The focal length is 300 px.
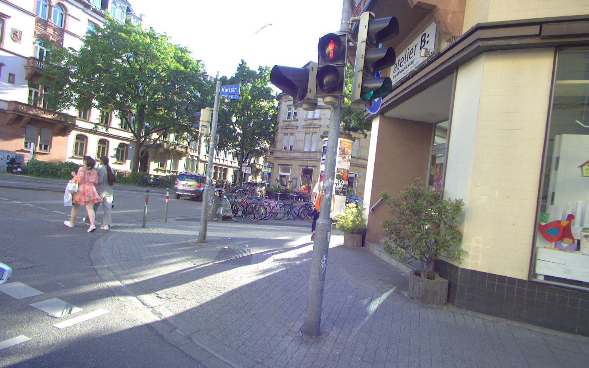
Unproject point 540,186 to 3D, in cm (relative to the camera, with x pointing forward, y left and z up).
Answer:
(364, -294, 6)

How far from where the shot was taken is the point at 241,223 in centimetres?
1126

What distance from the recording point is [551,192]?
14.0 feet

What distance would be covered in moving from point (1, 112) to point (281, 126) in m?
26.1

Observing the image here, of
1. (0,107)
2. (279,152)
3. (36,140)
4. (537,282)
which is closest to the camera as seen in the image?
(537,282)

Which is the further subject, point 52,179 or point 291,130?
point 291,130

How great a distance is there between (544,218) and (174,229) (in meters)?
8.04

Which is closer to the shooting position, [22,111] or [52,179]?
[52,179]

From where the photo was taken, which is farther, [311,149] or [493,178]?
[311,149]

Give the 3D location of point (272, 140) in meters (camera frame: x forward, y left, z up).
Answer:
(45.75, 3.52, 7.54)

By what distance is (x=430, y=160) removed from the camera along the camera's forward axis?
7402 millimetres

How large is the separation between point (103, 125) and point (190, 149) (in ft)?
46.1

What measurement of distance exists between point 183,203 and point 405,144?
12.9 metres

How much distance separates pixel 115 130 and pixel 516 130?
40102 millimetres

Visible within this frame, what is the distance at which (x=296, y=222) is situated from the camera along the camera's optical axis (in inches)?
554

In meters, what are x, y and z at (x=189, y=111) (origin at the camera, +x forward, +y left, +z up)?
(25.61, 9.04, 6.58)

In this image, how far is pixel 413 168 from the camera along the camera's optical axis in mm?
7404

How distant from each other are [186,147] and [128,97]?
2281 centimetres

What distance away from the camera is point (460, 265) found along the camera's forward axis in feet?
12.9

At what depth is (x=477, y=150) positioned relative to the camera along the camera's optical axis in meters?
3.90

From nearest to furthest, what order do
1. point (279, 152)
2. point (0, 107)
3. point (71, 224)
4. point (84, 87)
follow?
point (71, 224) < point (84, 87) < point (0, 107) < point (279, 152)

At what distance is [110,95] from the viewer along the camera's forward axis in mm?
21965

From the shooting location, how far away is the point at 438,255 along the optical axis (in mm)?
3973
